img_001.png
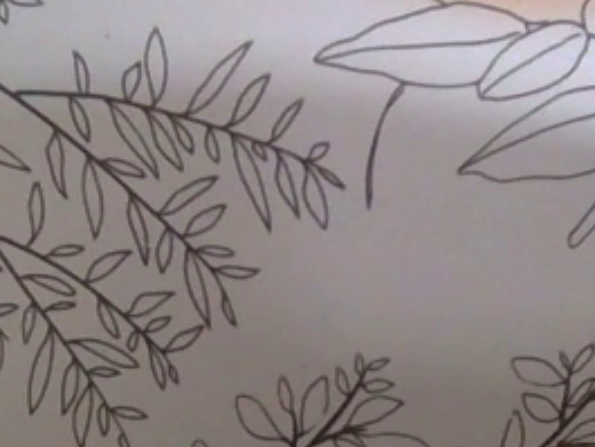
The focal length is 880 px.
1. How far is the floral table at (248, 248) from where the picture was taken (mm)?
87 millimetres
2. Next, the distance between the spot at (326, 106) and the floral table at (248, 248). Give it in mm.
16 millimetres
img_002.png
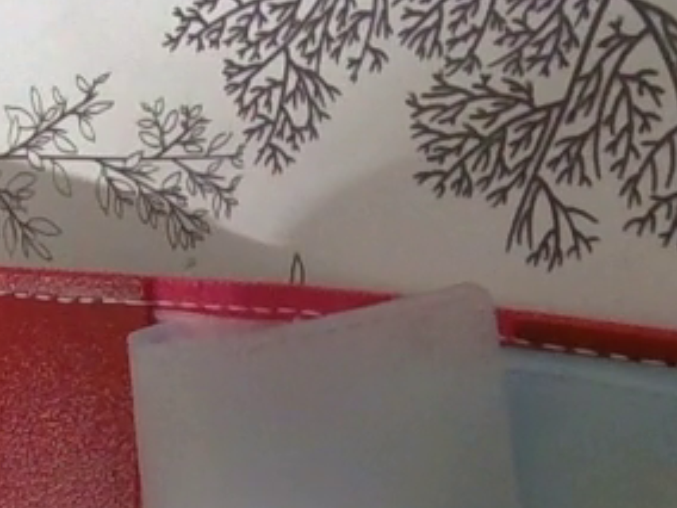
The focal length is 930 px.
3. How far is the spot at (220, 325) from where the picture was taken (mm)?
102 millimetres
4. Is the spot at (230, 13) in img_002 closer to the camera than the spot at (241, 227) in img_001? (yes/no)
No
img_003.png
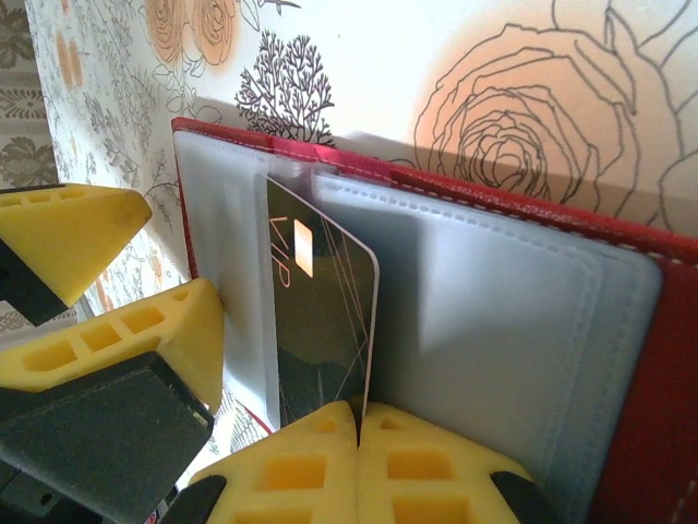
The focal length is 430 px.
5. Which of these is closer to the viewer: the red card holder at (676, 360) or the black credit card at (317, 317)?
The red card holder
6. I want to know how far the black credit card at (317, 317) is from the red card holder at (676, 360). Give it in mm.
68 millimetres
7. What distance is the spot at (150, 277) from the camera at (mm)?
245 millimetres
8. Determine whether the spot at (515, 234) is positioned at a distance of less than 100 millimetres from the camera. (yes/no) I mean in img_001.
Yes
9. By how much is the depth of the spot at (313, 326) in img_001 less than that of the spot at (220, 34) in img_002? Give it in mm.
23 millimetres
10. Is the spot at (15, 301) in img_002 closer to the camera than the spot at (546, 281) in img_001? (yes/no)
No
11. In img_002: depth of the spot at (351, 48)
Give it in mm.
101 millimetres
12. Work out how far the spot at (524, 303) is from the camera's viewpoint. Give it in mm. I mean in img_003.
62 millimetres
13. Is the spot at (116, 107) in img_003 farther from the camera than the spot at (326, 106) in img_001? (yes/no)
Yes
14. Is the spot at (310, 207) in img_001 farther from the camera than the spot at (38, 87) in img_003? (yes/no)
No
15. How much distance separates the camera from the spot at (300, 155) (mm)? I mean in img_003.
100 millimetres
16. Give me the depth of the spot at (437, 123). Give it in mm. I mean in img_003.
73 millimetres
